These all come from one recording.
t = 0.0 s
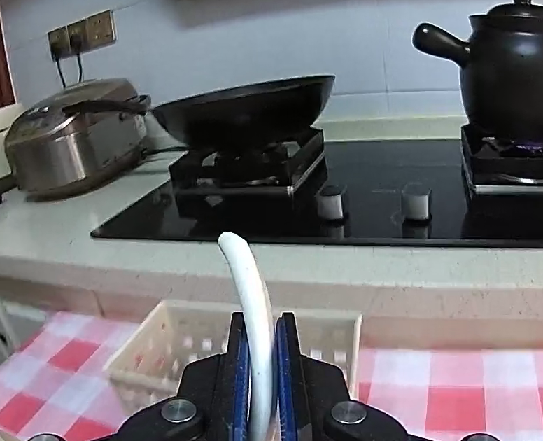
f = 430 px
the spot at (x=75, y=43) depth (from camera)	107.4 cm
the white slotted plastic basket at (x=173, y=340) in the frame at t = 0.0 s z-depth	31.2 cm
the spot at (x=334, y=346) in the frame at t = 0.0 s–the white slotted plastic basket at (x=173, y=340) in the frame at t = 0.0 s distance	12.4 cm
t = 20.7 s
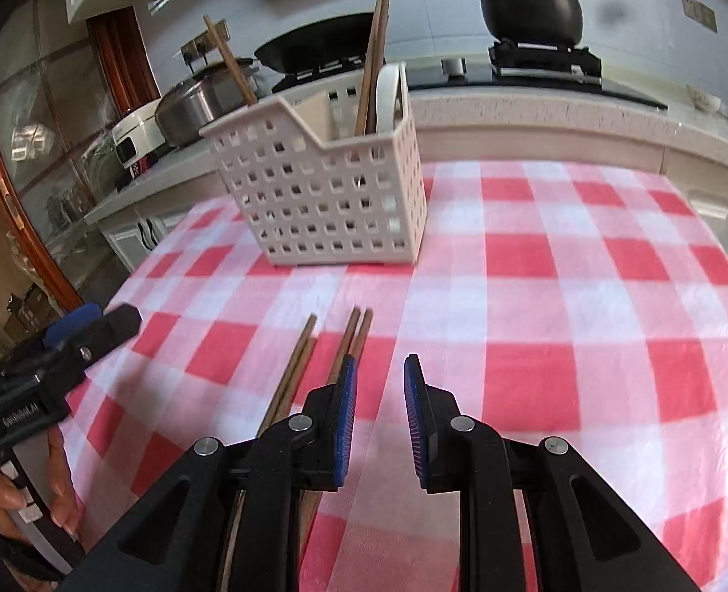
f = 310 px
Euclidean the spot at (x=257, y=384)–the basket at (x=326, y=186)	14.4 cm
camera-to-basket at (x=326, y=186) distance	20.3 cm
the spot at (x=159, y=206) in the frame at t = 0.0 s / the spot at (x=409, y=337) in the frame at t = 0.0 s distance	43.1 cm
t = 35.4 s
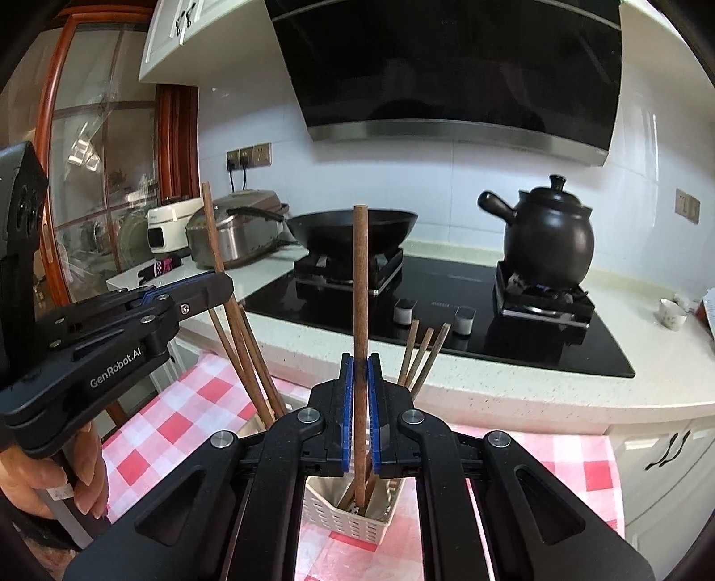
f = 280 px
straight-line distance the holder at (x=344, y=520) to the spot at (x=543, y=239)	52.8 cm
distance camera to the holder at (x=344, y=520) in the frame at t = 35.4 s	19.2 cm
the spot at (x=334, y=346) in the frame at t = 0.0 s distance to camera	26.4 cm
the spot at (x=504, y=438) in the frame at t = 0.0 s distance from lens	29.6 cm
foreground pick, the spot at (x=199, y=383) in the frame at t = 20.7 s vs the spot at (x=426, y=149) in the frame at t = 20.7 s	The spot at (x=199, y=383) in the frame at t = 20.7 s
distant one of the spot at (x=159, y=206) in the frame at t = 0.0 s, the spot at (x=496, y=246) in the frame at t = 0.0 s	The spot at (x=159, y=206) in the frame at t = 0.0 s
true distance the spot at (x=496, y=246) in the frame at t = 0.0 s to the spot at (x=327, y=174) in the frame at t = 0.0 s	33.4 cm
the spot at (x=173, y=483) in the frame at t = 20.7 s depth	5.2 cm
